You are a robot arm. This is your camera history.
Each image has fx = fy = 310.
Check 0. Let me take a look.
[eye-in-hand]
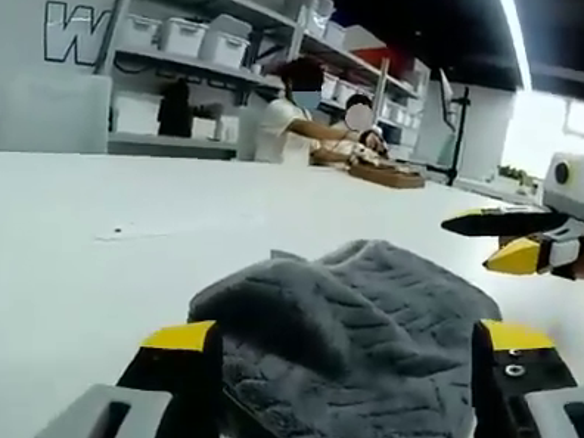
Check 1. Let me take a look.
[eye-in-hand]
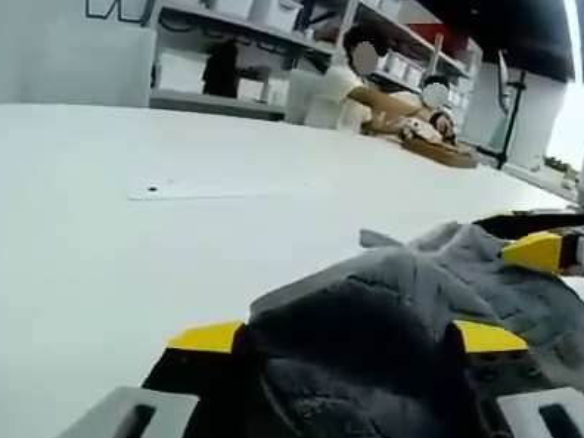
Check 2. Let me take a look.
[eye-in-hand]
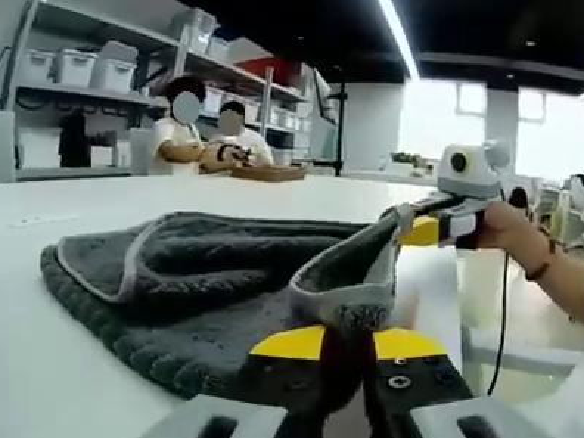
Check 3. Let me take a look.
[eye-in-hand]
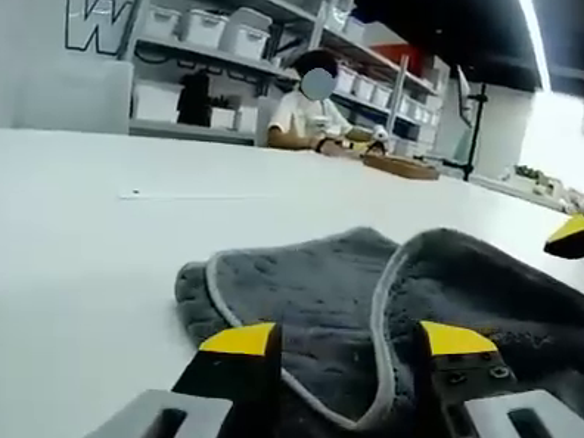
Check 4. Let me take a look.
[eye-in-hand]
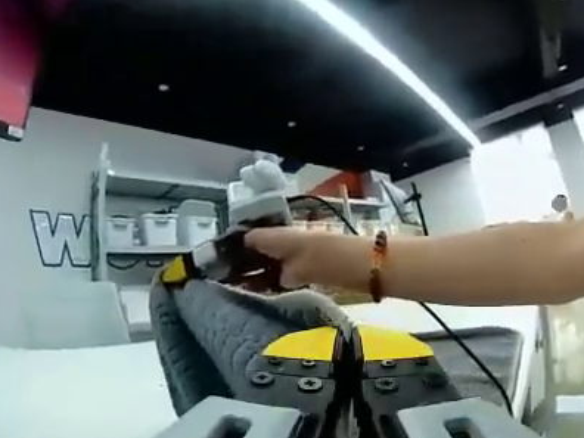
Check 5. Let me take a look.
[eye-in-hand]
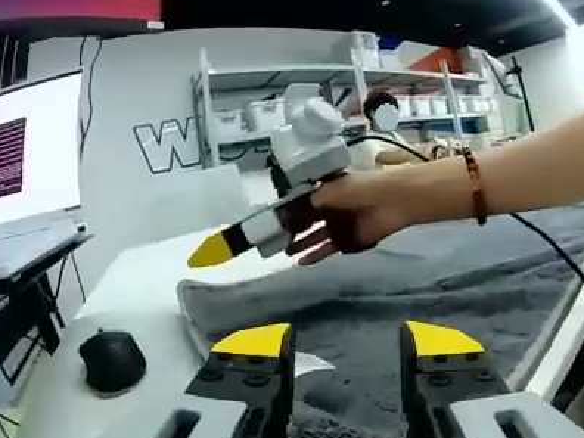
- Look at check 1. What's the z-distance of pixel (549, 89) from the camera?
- roughly 3.71 meters
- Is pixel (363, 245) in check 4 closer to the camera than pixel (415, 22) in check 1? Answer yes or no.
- yes
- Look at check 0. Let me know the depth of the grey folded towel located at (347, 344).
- roughly 0.17 meters
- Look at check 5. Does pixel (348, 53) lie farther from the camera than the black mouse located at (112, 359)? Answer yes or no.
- yes
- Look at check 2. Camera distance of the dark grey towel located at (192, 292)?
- roughly 0.21 meters
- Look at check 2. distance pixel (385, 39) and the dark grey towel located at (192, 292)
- roughly 4.77 meters
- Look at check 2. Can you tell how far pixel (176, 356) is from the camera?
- roughly 0.15 meters
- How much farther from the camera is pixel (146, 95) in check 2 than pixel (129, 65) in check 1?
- 1.61 meters
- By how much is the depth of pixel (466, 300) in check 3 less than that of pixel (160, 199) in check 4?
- 2.57 meters
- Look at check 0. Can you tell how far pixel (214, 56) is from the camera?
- roughly 2.00 meters
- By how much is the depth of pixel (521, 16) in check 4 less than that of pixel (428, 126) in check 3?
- 2.60 meters
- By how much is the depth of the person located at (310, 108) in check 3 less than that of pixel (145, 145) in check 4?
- 1.11 meters
